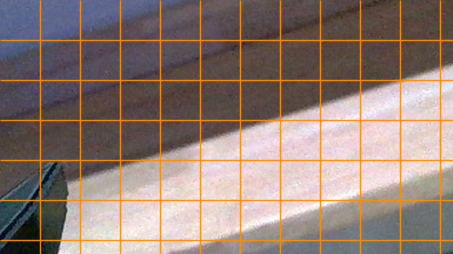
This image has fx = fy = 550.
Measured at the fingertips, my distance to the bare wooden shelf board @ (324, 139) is 25.8 centimetres.
